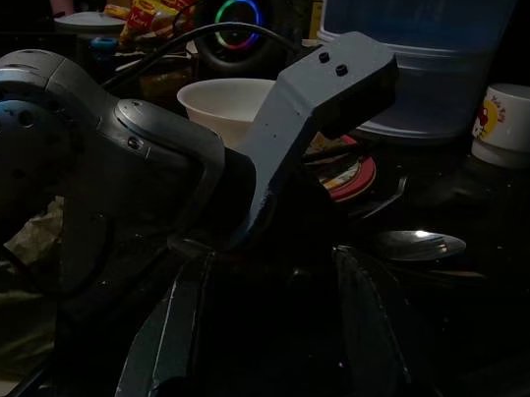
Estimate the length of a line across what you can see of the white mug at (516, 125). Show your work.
True size ~ 9.8 cm
Endpoints: (509, 166), (524, 87)
Size in pixels = sqrt((524 - 509)**2 + (166 - 87)**2) = 80 px
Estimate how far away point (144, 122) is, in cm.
18.7
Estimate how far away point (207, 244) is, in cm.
23.9
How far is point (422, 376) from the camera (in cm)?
6.5
